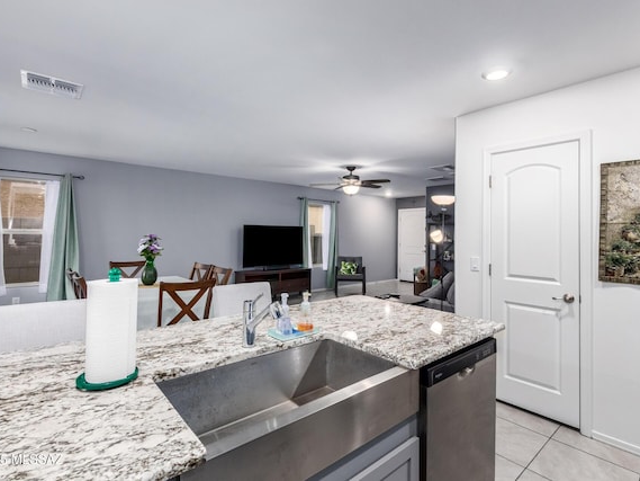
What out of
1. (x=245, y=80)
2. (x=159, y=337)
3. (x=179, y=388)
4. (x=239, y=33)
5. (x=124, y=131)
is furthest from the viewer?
(x=124, y=131)

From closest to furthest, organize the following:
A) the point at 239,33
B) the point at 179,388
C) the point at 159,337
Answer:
the point at 179,388
the point at 159,337
the point at 239,33

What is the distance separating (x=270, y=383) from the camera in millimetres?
1405

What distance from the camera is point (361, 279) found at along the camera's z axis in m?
7.45

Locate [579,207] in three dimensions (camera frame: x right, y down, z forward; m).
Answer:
(1.76, -0.22, 2.36)

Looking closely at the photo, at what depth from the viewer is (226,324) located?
164 centimetres

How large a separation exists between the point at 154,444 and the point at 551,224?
2716mm

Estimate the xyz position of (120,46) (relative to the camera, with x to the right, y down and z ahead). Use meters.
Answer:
(-1.16, -1.13, 2.08)

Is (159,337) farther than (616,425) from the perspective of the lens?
No

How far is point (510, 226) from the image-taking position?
272cm

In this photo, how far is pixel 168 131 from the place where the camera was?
374 cm

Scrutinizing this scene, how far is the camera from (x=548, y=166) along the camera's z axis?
2.51m

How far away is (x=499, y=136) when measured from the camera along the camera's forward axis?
2.79 meters

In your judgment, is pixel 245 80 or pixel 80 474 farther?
pixel 245 80

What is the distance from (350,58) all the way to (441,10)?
628mm

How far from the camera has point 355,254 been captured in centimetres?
857

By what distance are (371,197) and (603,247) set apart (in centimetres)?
674

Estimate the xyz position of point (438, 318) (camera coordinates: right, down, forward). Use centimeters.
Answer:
(61, 40, 182)

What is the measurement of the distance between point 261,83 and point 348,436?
234 centimetres

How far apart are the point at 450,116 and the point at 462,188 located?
67 cm

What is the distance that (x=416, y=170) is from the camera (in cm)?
569

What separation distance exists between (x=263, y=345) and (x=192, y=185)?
17.3 feet
